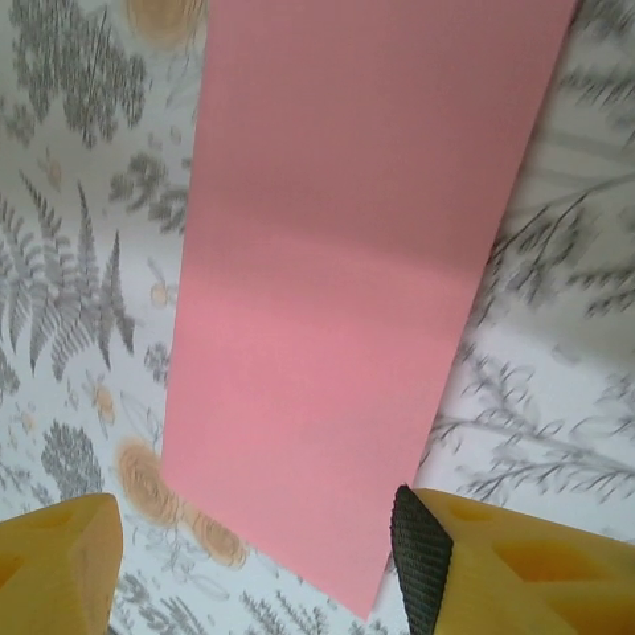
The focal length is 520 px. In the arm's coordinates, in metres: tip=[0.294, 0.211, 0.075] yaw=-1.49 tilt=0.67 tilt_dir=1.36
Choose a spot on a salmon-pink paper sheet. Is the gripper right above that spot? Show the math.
Salmon-pink paper sheet: pixel (365, 125)
Spot straight below the gripper: (400, 394)
Gap right in the picture ~ -0.012 m
Gap up in the picture ~ 0.072 m
Picture right, in the arm's axes = (cos(yaw), sin(yaw)) = (cos(-1.49), sin(-1.49)) = (0.081, -0.997)
Picture up, in the arm's axes = (-sin(yaw), cos(yaw)) = (0.997, 0.081)
Move = gap right * picture right + gap up * picture up = -0.012 * (0.081, -0.997) + 0.072 * (0.997, 0.081) = (0.071, 0.018) m
New position = tip + move = (0.294, 0.211) + (0.071, 0.018) = (0.365, 0.229) m
Length of the move = sqrt(0.071**2 + 0.018**2) = 0.073 m
Lined up (within 0.02 m)? 0.073 >= 0.02, so no
